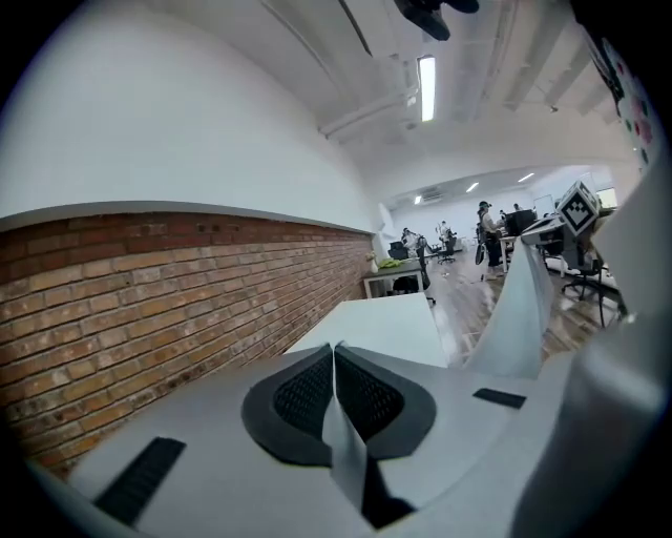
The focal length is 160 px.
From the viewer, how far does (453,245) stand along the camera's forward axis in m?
4.707

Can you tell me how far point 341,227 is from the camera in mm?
1778

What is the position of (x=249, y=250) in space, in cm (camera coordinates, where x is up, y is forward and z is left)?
(11.3, 80.9, 45.6)

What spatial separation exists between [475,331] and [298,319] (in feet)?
6.191

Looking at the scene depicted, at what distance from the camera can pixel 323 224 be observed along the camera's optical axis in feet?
4.687

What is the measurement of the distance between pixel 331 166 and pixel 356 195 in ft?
2.811

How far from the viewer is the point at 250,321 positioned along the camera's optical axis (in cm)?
73.9

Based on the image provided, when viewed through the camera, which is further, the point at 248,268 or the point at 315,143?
the point at 315,143

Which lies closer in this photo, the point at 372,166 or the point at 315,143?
the point at 315,143

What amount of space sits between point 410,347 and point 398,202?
593.6 cm

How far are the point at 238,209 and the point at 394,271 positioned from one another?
1.936m

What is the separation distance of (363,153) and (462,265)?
4.361 metres

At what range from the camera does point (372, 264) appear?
2.252 meters

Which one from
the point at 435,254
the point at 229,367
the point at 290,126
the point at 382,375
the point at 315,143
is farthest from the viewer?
the point at 435,254

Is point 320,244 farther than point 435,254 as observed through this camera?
No

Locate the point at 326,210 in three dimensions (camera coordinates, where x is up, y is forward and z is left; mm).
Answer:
(563, 1414, 59)

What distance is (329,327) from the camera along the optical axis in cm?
81.5

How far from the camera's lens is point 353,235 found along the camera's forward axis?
238.1 cm

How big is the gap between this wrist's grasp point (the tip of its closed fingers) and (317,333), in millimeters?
710

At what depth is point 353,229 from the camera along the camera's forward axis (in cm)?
210.2

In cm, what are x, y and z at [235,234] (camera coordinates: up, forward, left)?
(19.1, 74.6, 50.8)

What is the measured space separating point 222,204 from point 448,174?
145.98 inches

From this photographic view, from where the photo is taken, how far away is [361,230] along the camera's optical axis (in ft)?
7.973

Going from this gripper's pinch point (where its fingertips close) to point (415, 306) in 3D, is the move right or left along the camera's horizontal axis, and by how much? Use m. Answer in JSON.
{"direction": "right", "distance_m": 0.442}

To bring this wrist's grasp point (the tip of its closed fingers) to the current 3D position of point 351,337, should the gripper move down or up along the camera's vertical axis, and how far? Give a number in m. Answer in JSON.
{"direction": "down", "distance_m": 0.236}

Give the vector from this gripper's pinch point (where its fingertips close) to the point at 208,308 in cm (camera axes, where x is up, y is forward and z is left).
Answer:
(-10.7, 46.0, 54.0)

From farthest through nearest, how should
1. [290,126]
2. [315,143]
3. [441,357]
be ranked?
[315,143] > [290,126] > [441,357]
